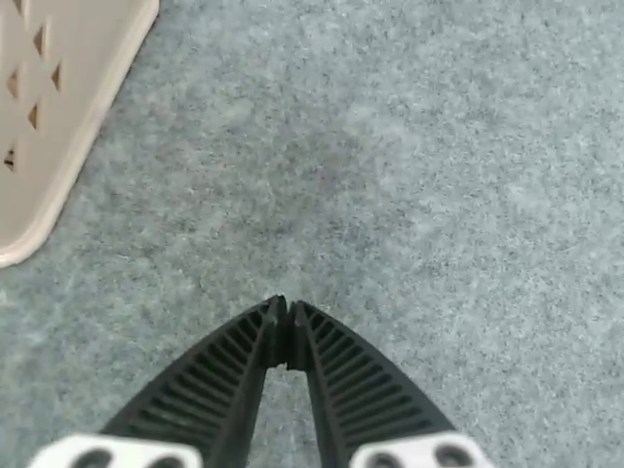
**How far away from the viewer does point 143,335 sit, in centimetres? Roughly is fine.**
The camera is 14 cm from point 143,335.

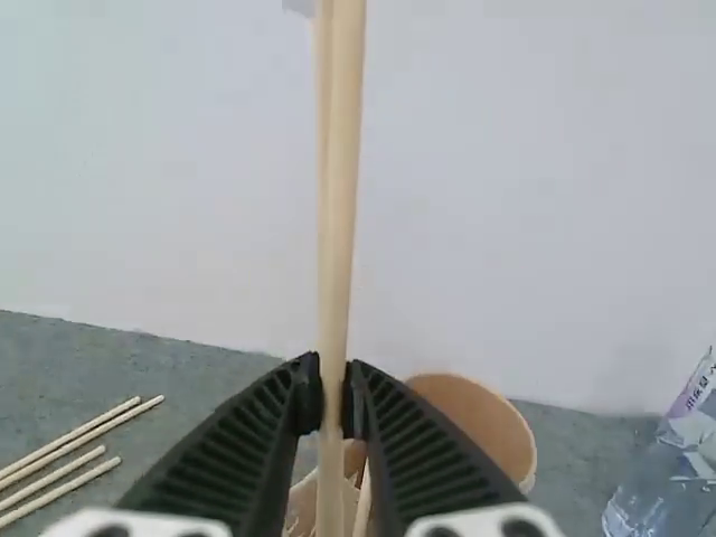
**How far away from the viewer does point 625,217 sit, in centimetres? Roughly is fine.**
The camera is 47 cm from point 625,217.

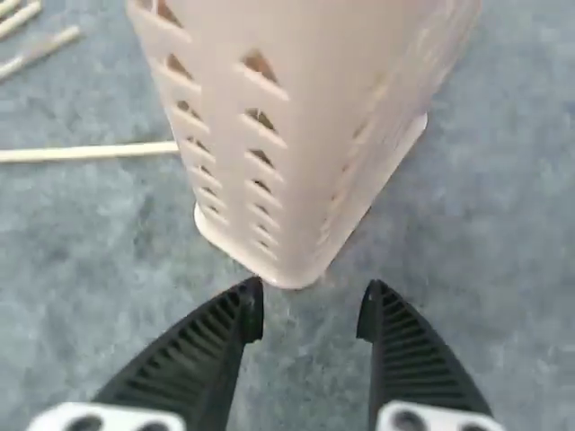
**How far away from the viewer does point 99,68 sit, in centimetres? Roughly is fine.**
The camera is 23 cm from point 99,68.

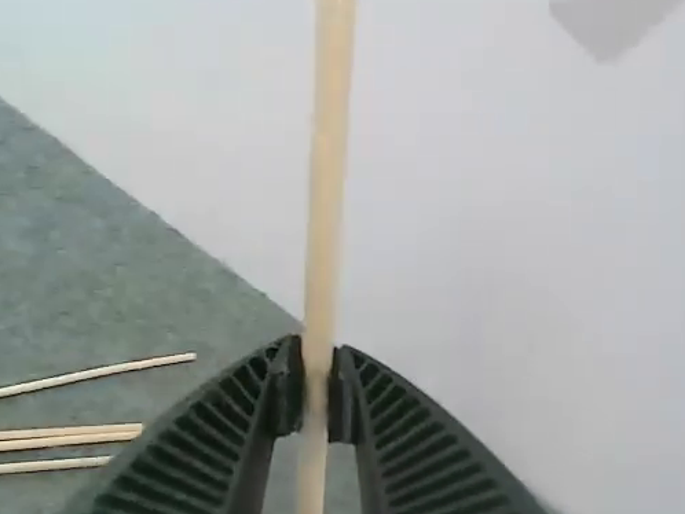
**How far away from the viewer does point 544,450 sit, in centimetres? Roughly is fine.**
The camera is 58 cm from point 544,450.

